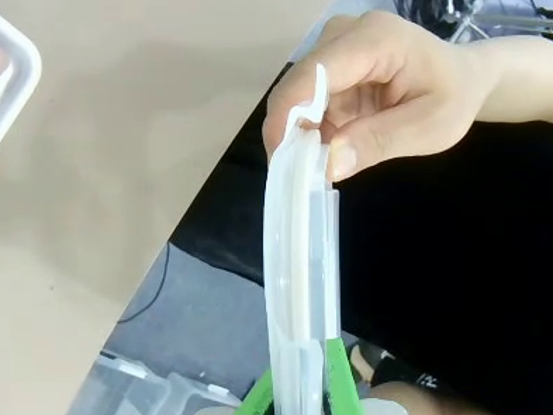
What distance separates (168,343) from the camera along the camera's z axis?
172.9 cm

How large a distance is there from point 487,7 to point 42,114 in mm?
2277

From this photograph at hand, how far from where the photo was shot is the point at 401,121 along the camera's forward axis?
0.24 meters

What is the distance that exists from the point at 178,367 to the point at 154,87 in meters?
1.44

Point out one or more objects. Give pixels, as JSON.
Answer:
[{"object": "clear white-rimmed lid", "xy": [299, 263]}]

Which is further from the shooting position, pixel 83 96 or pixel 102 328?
pixel 102 328

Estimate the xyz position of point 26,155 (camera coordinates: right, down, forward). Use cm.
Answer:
(-24.8, -5.6, 46.6)

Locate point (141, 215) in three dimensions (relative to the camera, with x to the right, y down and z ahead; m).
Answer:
(-0.153, 0.008, 0.566)

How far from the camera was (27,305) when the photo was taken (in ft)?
1.64

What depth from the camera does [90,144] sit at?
0.51 meters

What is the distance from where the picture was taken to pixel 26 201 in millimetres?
478

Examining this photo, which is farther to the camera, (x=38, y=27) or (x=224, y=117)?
(x=224, y=117)

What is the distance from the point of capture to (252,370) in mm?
2009

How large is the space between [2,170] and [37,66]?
0.12 metres

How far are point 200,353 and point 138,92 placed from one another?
146.1cm

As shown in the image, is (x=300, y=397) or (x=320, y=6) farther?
(x=320, y=6)

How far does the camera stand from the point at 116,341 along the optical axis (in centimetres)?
159.3

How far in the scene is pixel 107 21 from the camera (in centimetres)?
48.2
